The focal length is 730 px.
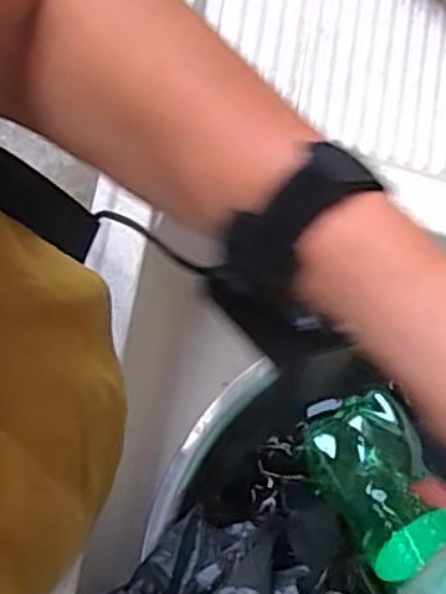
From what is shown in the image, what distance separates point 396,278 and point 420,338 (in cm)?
2.2

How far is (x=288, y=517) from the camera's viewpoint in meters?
0.616

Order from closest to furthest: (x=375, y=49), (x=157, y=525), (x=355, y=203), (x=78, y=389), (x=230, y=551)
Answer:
(x=355, y=203), (x=78, y=389), (x=230, y=551), (x=157, y=525), (x=375, y=49)

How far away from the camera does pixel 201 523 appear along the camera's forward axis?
55.8 cm

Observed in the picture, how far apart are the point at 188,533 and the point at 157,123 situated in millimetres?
365

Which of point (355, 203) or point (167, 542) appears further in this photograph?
point (167, 542)

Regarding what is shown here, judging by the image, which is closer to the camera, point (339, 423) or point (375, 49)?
point (339, 423)

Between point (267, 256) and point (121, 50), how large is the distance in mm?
90

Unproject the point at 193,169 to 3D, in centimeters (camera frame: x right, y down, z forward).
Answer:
(-1.0, -4.5, 26.9)

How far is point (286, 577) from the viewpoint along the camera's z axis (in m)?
0.512

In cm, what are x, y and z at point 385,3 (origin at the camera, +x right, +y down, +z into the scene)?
(14.8, -26.6, 67.1)

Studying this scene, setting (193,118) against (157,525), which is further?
(157,525)

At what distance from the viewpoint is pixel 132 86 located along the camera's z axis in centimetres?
27.2

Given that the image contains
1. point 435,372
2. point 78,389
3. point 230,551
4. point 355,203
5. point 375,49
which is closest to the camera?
point 435,372

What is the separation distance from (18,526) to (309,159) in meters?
0.200

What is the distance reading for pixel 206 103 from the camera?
268 mm

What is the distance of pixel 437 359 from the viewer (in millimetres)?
223

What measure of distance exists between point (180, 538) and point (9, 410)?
25.6cm

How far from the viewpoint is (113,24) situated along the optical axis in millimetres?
273

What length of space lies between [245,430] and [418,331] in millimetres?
445

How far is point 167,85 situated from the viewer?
270 millimetres

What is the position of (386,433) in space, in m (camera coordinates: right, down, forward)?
(0.119, 0.099, 0.522)

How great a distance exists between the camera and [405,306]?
23.2 cm
